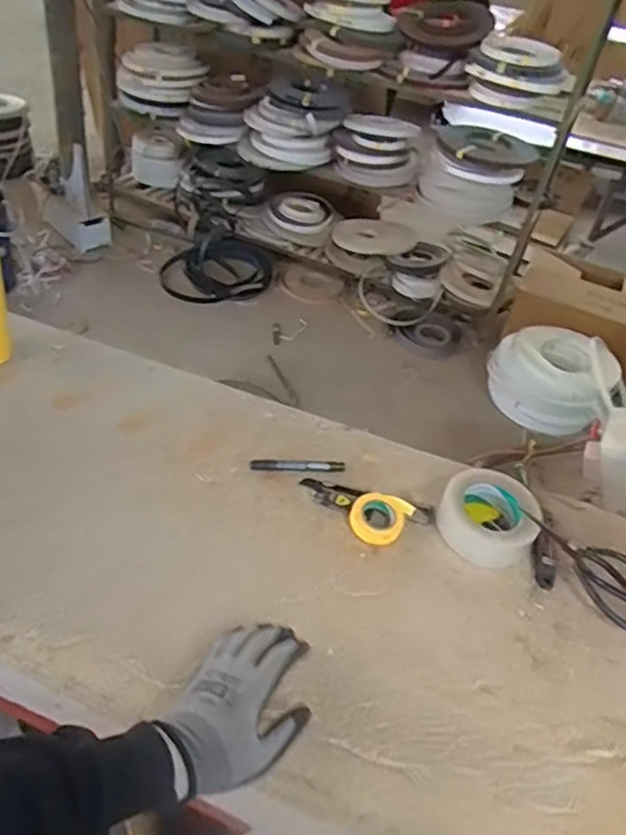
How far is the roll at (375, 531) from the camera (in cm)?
85.1
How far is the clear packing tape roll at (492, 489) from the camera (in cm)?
84.6
